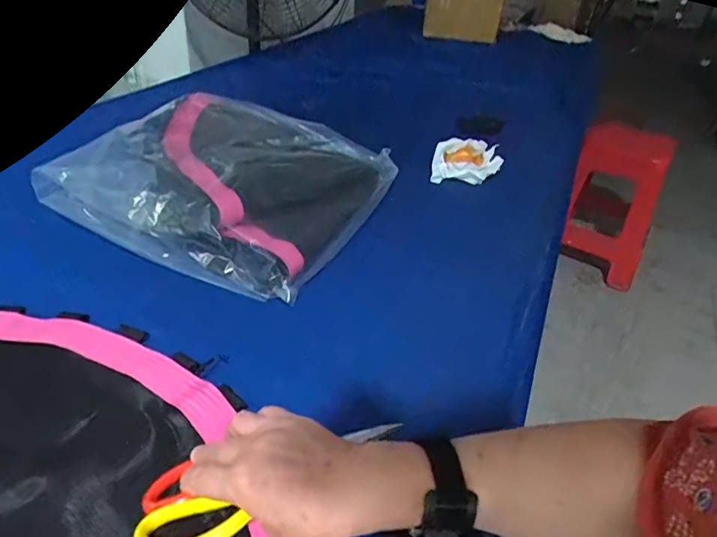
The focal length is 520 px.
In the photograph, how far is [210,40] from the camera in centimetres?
166.0

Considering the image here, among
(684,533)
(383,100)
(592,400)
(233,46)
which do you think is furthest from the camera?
(233,46)

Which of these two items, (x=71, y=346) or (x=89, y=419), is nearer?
(x=89, y=419)

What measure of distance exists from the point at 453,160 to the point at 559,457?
0.704 m

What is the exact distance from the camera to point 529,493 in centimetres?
33.6

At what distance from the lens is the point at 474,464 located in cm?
35.1

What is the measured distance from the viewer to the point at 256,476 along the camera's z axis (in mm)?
363

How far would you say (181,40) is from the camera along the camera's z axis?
1.640m

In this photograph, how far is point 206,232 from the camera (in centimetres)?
64.4

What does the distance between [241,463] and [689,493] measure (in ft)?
0.946

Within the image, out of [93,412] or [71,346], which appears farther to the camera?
[71,346]

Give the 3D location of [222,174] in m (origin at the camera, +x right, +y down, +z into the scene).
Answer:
(-0.185, -0.128, 0.702)

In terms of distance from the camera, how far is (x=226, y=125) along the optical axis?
831 mm

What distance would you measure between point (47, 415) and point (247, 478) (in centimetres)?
25.0

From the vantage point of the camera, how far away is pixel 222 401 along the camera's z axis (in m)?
0.499

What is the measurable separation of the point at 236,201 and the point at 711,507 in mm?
565

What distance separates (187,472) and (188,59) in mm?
1588

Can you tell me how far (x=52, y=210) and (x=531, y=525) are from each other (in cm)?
70.6

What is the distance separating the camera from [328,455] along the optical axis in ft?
1.184

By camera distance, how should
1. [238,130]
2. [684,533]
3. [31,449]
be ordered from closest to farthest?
[684,533] < [31,449] < [238,130]

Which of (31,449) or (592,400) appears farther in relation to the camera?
(592,400)

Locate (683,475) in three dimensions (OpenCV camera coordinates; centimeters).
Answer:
(19.5, 12.4, 31.0)

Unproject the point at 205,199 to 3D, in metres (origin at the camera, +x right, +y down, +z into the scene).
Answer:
(-0.188, -0.084, 0.634)
